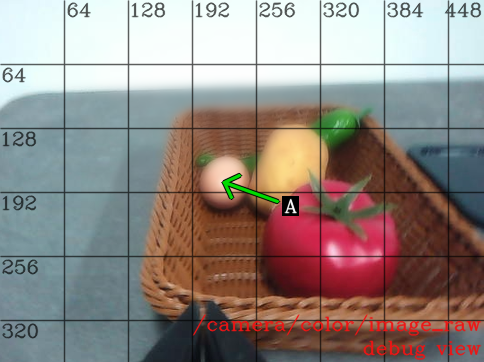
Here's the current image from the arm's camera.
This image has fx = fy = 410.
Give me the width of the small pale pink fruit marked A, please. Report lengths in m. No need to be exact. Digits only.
0.04
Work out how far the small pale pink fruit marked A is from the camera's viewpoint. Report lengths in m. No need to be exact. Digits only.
0.34
